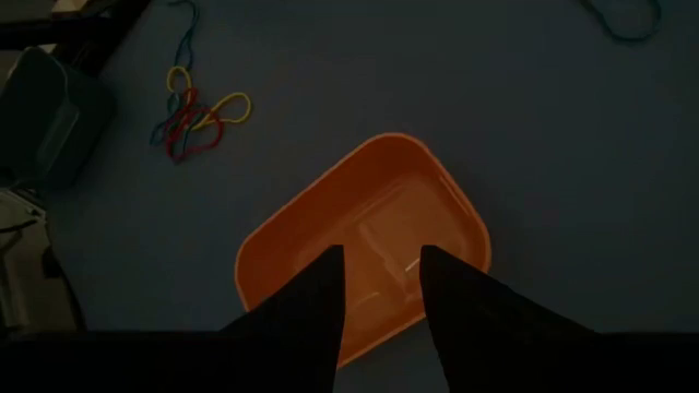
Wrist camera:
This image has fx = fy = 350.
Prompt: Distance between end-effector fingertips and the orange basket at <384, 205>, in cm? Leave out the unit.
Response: 16

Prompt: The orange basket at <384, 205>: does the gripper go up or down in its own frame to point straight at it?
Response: down

